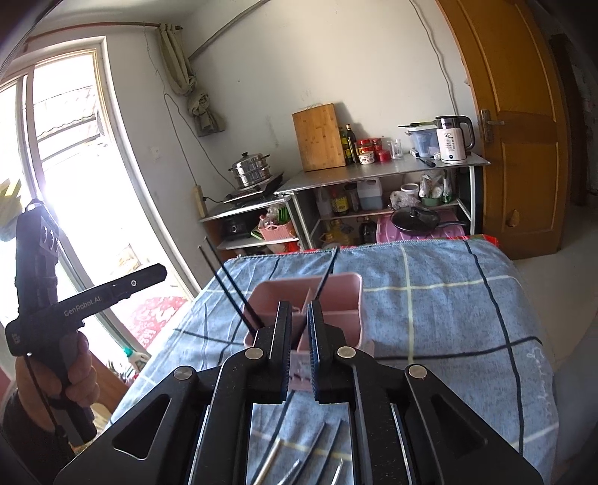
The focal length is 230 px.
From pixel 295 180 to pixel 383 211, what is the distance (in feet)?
1.995

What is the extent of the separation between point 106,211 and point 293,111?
2.751m

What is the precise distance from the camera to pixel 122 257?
10.541 ft

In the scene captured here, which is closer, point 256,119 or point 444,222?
point 444,222

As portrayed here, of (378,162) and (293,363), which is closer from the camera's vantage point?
(293,363)

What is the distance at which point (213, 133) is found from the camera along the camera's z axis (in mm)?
1629

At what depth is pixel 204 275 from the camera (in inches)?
63.00

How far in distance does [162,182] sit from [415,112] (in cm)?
170.6

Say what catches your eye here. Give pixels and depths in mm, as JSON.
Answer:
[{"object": "kitchen shelves", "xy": [378, 175], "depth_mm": 1049}]

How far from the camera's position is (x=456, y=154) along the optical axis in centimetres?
84.3

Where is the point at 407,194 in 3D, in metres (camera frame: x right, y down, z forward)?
(0.702, -0.360, 1.316)

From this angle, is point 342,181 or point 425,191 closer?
point 342,181

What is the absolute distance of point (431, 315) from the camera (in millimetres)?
324

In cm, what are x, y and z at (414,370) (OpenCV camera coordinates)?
(4.0, 4.1, 6.4)

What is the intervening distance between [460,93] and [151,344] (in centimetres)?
286.4

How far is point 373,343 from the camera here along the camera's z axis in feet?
1.076

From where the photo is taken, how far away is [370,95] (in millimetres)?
1186

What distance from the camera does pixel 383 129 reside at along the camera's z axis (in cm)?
128.4
